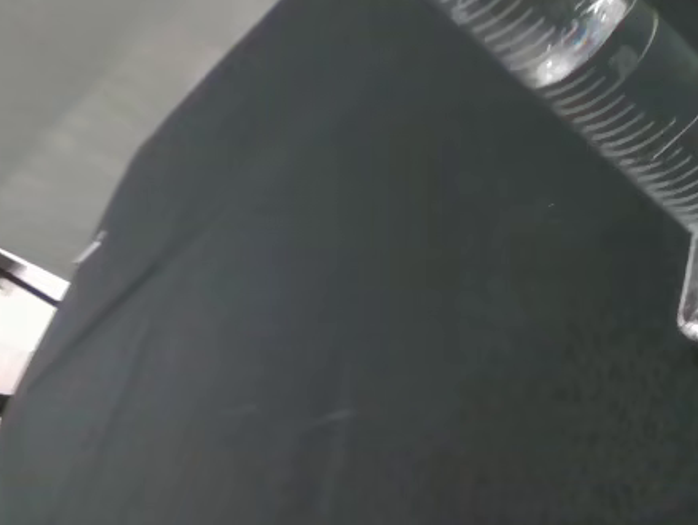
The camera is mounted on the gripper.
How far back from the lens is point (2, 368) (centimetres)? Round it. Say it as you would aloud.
two hundred sixty-seven centimetres
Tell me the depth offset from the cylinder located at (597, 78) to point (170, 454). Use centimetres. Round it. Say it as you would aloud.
twenty-seven centimetres
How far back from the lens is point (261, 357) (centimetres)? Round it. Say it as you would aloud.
forty-four centimetres
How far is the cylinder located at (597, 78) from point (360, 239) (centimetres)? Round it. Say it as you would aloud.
twenty-five centimetres
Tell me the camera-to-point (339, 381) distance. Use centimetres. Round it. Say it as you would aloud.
thirty-seven centimetres
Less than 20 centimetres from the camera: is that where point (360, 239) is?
no
